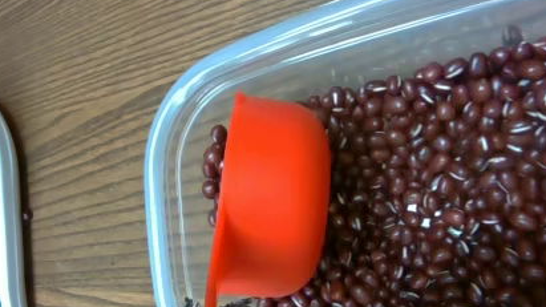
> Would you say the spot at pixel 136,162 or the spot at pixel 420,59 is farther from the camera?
the spot at pixel 136,162
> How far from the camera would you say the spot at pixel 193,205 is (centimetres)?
roughly 15.7 cm
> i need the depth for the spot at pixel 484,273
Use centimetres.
roughly 14.3 cm
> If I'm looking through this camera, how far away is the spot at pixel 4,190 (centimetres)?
roughly 27.8 cm
